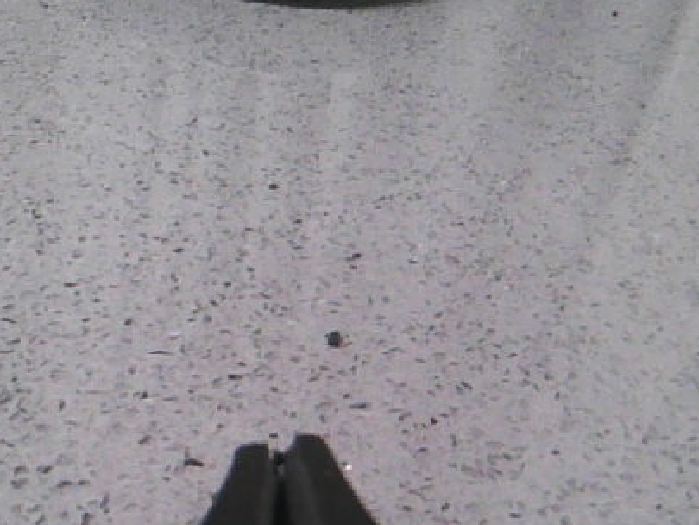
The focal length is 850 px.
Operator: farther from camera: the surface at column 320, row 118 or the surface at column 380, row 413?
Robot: the surface at column 320, row 118
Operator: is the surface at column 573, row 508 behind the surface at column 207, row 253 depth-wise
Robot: no
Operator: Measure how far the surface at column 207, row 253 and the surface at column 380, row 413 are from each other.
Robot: roughly 7.0 centimetres
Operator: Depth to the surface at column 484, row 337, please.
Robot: roughly 22.7 centimetres
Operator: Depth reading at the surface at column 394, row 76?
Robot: roughly 34.2 centimetres
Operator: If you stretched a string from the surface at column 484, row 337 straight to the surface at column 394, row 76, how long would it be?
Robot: roughly 15.0 centimetres
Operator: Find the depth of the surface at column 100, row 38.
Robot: roughly 33.0 centimetres
